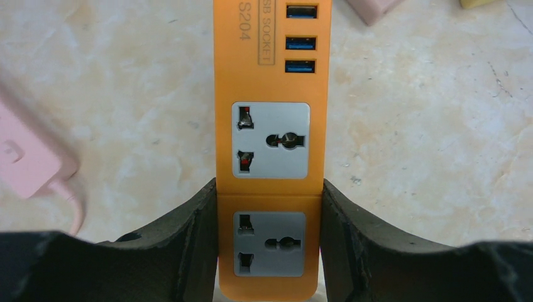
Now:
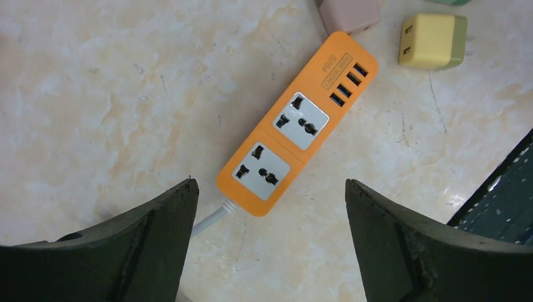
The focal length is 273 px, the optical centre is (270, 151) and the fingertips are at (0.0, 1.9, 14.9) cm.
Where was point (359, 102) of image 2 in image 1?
[428, 69]
